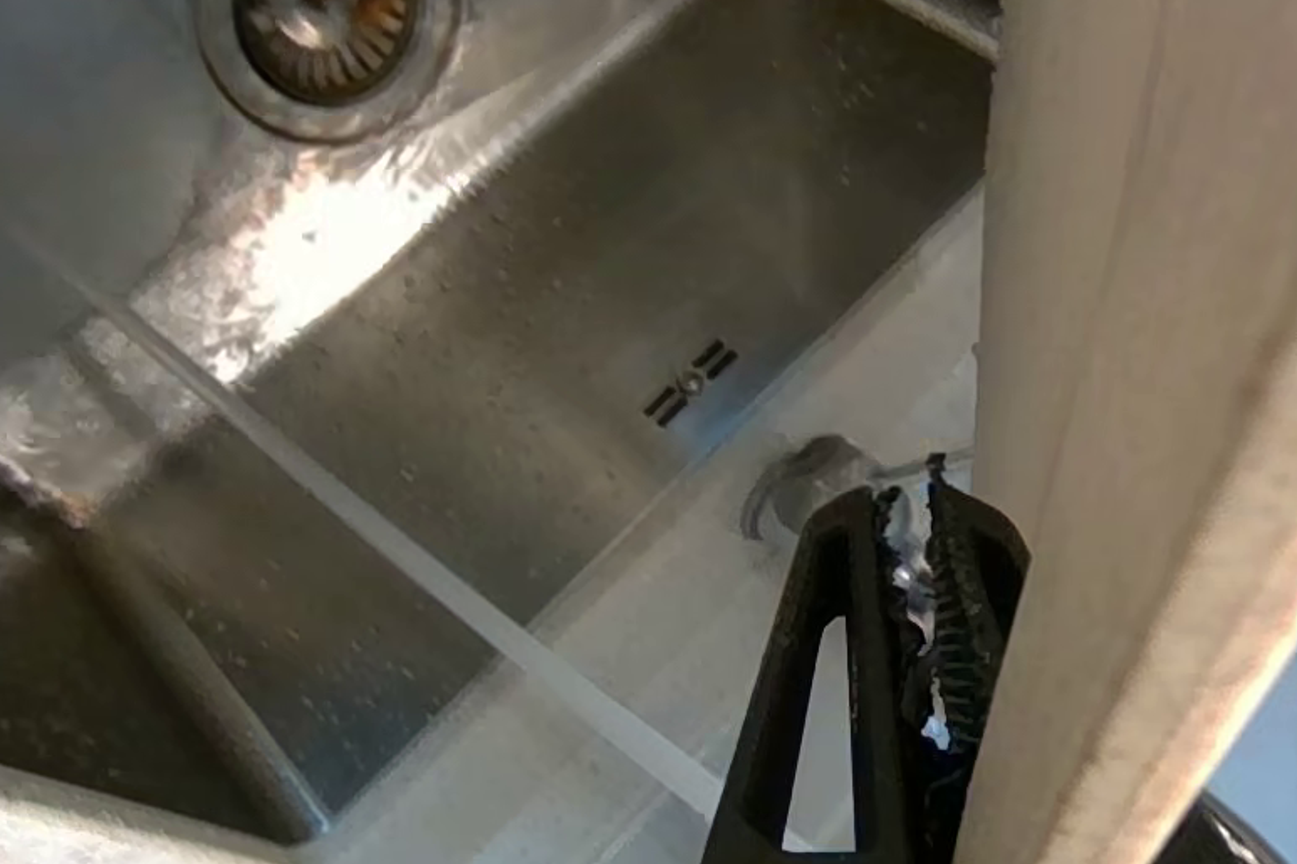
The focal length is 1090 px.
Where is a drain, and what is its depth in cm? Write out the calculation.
Location: (322, 24)
Opposite edges: (202, 48), (448, 48)
Size in pixels = 448 - 202 = 246 px
True size ~ 10.5 cm
Depth = focal length * true size / size in pixels = 1090 * 10.5 / 246 = 46.5 cm
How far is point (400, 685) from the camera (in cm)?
45.9
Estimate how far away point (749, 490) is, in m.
0.51
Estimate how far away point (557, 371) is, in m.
0.51
